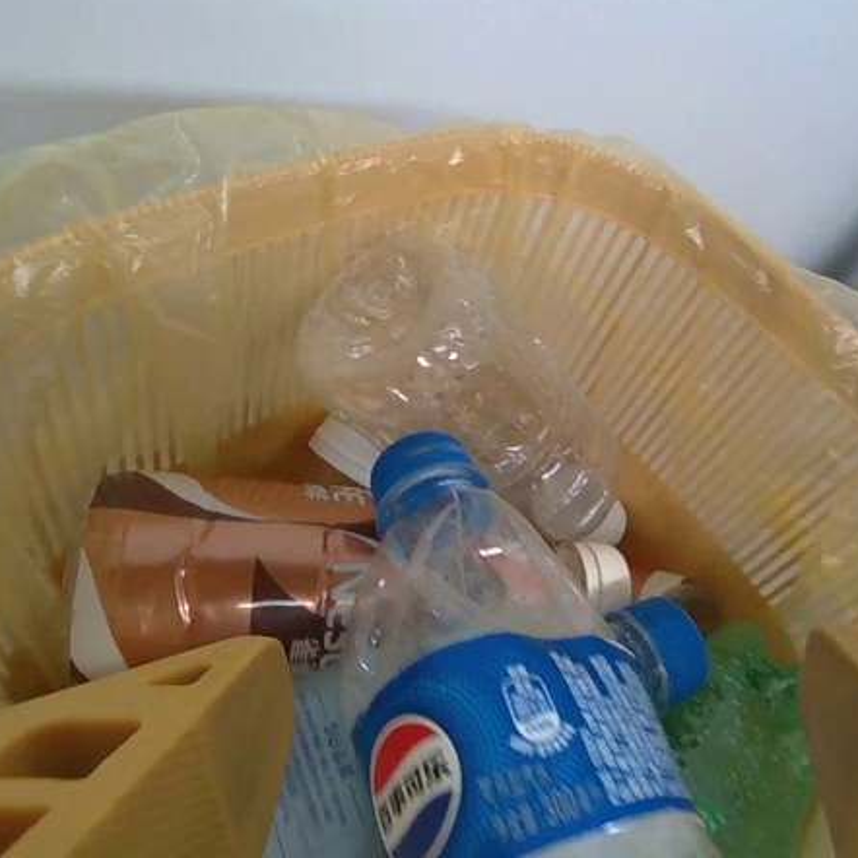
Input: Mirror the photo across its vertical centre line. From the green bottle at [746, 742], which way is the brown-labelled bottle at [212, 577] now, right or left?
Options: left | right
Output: right
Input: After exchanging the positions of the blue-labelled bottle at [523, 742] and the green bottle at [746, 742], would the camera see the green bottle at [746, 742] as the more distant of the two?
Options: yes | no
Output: no
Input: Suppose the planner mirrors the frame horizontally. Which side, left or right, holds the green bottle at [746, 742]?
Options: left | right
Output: left
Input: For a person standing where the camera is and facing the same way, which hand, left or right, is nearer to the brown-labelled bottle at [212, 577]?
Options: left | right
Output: left
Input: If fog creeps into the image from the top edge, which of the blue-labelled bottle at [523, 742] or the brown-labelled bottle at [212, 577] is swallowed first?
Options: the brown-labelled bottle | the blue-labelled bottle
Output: the brown-labelled bottle
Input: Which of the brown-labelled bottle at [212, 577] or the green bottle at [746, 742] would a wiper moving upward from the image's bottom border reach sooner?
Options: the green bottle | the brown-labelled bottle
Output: the green bottle
